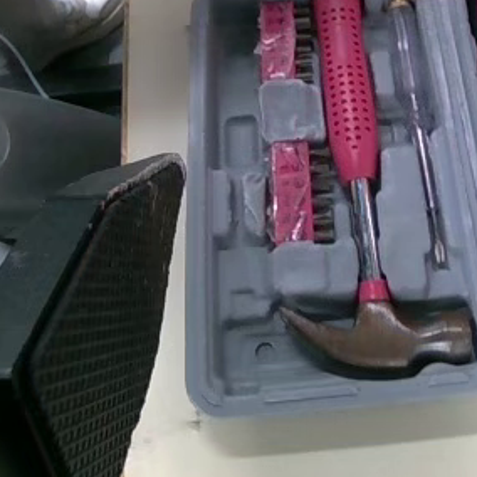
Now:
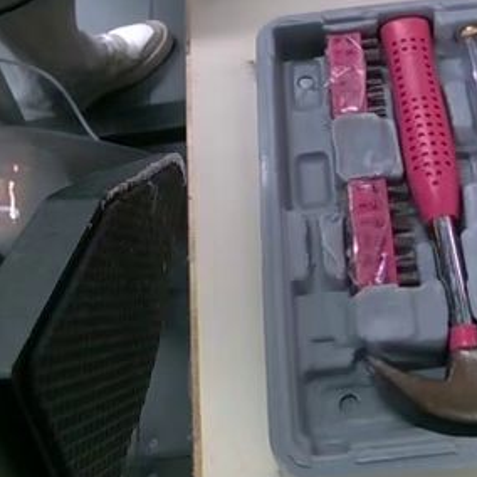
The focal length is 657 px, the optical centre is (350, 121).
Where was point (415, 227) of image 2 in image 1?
[334, 188]
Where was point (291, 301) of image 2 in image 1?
[212, 255]
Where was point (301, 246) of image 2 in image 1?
[225, 203]
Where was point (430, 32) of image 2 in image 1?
[360, 3]
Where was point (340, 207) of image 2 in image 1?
[264, 168]
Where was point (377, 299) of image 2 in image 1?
[292, 255]
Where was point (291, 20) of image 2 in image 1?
out of view
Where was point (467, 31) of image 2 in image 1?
[396, 3]
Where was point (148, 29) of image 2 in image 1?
out of view
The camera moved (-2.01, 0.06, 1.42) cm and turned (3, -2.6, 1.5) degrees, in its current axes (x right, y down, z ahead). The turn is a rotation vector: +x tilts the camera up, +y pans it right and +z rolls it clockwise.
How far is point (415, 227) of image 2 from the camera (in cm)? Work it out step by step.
Same point in image 1: (334, 188)
Lens distortion: small
With the camera's turn undone = (334, 188) rotated by (-3, 2.6, -1.5) degrees = (366, 223)
Parallax in x = 366 − 415 = -49 px
Pixels from centre = 366 − 350 = 16 px
Depth = (focal length × move right − pixels from centre × move ahead) ÷ parallax = (657 × (-2.01) − 16 × 1.42) ÷ (-49) = (-1320.57 − 22.72) ÷ (-49) = -1343.29 ÷ (-49) = 27.4 cm
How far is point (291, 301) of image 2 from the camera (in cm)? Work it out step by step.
Same point in image 1: (212, 255)
Lens distortion: small
With the camera's turn undone = (212, 255) rotated by (-3, 2.6, -1.5) degrees = (245, 293)
Parallax in x = 245 − 291 = -46 px
Pixels from centre = 245 − 350 = -105 px
Depth = (focal length × move right − pixels from centre × move ahead) ÷ parallax = (657 × (-2.01) − (-105) × 1.42) ÷ (-46) = (-1320.57 − (-149.1)) ÷ (-46) = -1171.47 ÷ (-46) = 25.5 cm
